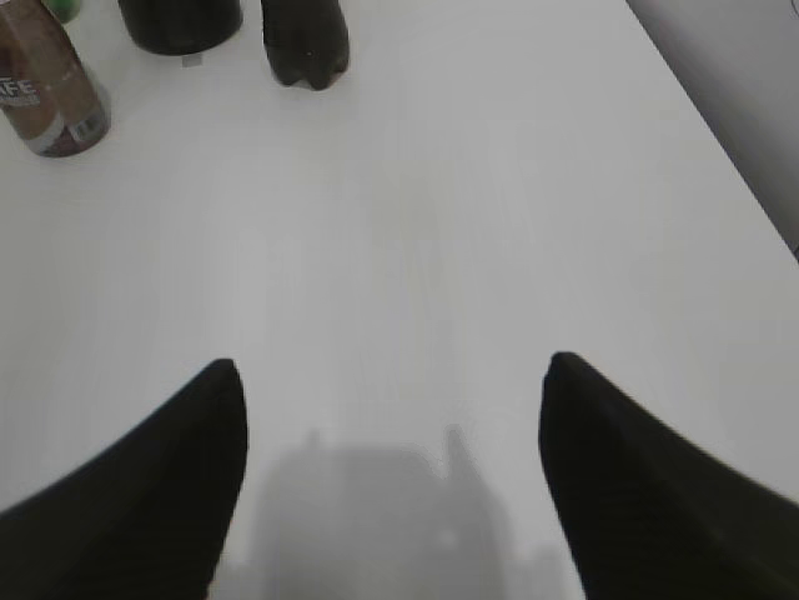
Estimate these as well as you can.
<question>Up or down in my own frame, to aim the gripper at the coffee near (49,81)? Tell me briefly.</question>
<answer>You'd move up.</answer>
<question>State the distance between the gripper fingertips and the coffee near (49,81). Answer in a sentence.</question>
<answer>The Euclidean distance from the gripper fingertips to the coffee near (49,81) is 324 mm.</answer>
